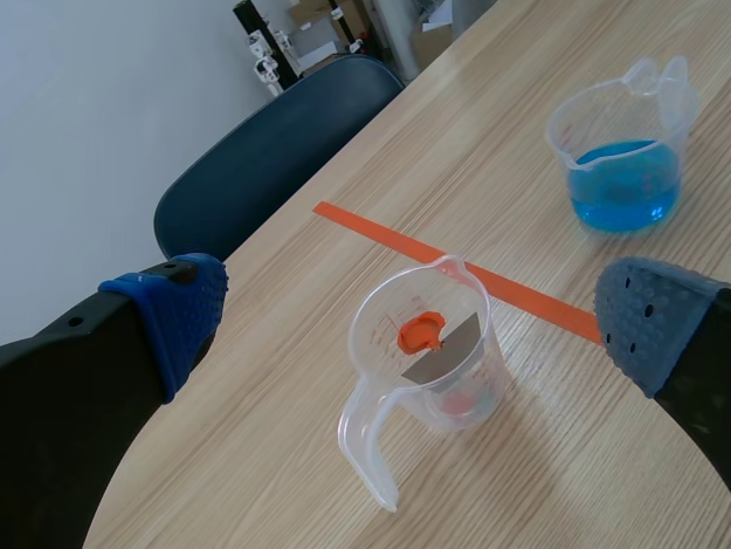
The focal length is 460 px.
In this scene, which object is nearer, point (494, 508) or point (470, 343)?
point (470, 343)

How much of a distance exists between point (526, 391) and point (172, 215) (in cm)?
52.3

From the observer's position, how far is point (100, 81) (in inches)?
46.43

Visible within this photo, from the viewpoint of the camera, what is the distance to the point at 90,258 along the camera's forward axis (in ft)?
3.515

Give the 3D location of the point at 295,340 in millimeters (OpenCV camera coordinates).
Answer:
(-68, 63, 445)

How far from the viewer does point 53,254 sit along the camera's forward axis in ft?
3.278

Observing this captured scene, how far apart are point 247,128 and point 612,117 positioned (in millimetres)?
497

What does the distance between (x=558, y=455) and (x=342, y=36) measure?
6.617 feet

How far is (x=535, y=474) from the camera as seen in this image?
0.902 ft

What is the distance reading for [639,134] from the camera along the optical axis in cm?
36.7

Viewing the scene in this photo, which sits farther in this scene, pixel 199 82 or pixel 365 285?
pixel 199 82

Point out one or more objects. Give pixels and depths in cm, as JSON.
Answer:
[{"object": "spoon cup", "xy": [457, 384], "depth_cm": 25.9}]

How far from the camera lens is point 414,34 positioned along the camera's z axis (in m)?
2.226

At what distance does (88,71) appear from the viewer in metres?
1.155

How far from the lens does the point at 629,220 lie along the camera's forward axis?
340 mm

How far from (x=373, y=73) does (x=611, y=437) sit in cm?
59.8

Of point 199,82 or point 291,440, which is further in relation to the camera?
point 199,82

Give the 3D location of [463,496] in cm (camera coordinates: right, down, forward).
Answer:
(6.2, 14.0, 28.5)
